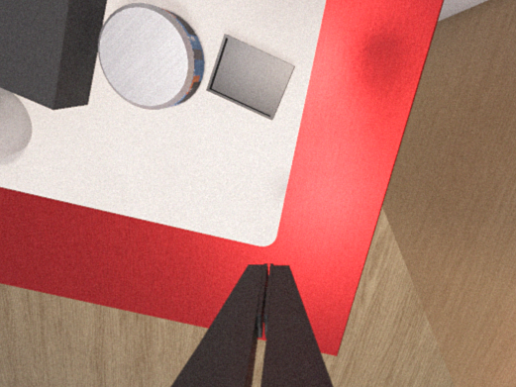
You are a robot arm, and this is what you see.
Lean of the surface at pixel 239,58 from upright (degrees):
90 deg
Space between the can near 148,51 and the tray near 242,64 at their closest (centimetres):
0.8 cm
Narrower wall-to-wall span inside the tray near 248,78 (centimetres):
4.7 cm
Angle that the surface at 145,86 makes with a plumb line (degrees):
90 deg
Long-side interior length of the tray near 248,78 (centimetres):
6.2 cm
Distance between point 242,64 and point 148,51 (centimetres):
8.0 cm
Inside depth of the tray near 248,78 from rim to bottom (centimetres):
0.8 cm
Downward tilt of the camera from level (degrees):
67 deg
